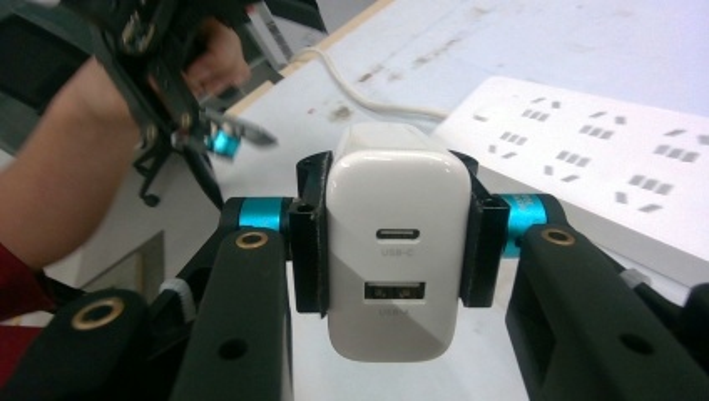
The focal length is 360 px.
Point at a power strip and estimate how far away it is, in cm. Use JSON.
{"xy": [604, 152], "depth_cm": 21.6}
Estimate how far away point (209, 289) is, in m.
0.06
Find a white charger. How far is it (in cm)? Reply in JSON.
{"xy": [397, 196], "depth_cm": 8.5}
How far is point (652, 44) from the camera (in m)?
0.29
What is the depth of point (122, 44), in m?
0.20
